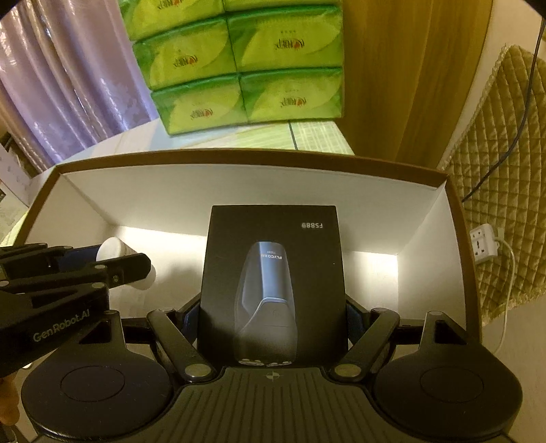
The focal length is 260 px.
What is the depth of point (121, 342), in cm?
6.2
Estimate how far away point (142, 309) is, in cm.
22.6
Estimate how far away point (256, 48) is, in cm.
24.3
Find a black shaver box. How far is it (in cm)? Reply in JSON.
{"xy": [273, 288], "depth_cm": 12.0}
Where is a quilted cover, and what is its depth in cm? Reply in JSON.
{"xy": [473, 156], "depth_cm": 44.1}
